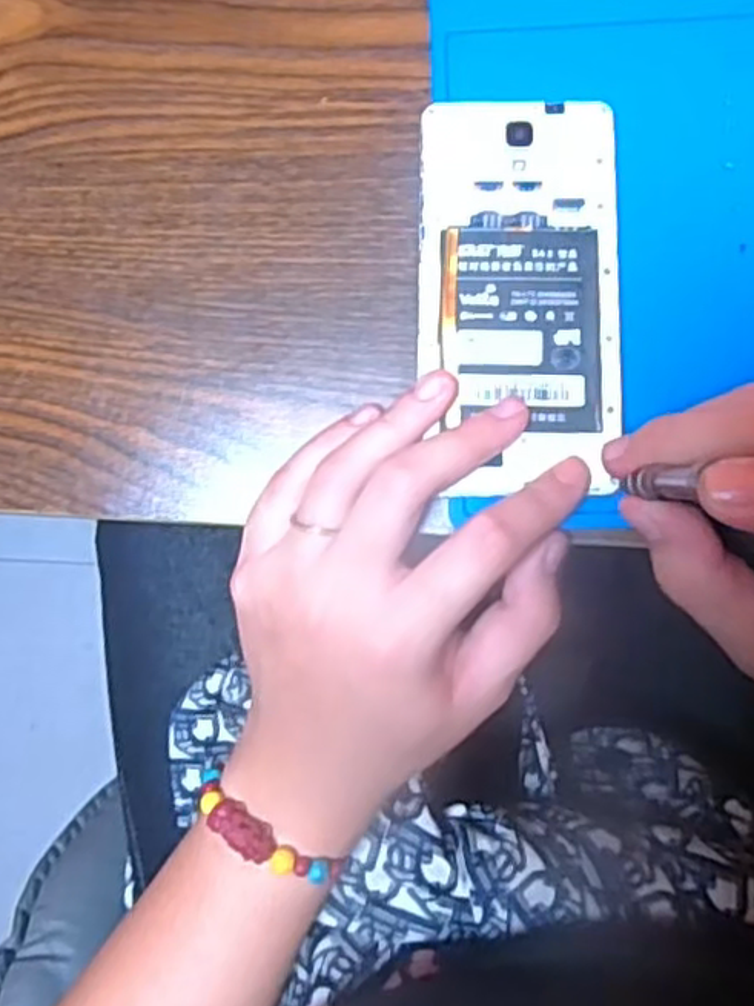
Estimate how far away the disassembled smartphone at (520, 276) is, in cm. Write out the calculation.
Edges: (493, 102), (503, 497)
True size parallel to the image plane ≈ 14.0 cm
Size in pixels = √((503 − 493)² + (497 − 102)²) = 395 px
Focal length ≈ 910 px
Distance from the camera = focal length × true size / size in pixels = 910 × 14.0 / 395 = 32.3 cm
